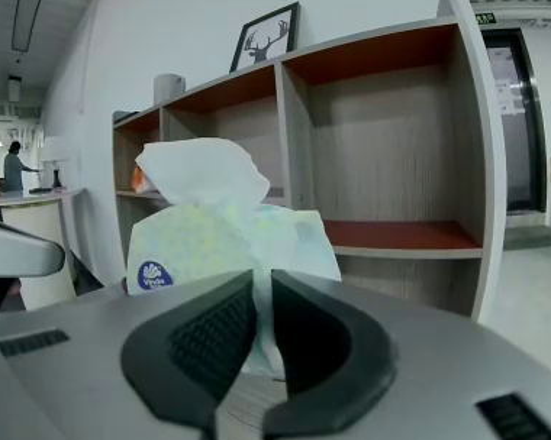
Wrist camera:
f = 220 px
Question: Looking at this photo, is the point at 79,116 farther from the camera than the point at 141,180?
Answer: Yes.

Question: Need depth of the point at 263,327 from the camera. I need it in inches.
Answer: 4.8 inches.

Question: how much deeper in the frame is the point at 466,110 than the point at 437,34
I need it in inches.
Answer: 1.4 inches.

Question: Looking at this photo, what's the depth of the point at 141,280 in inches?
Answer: 5.3 inches.

